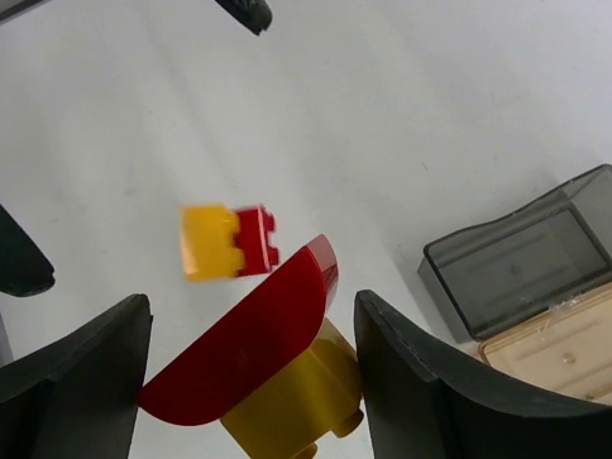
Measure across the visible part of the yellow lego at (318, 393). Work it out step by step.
Actual size: about 3.7 cm
Edges: (251, 458), (355, 358)
Apparent size = sqrt((355 - 251)^2 + (458 - 358)^2) = 144 px
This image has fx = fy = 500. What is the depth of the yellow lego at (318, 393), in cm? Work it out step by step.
Depth = focal length * actual size / apparent size = 500 * 3.7 / 144 = 12.8 cm
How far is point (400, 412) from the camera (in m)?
0.10
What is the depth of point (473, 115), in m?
0.47
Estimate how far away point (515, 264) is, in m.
0.43
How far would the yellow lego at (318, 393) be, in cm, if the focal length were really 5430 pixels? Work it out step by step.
Depth = focal length * actual size / apparent size = 5430 * 3.7 / 144 = 139.5 cm
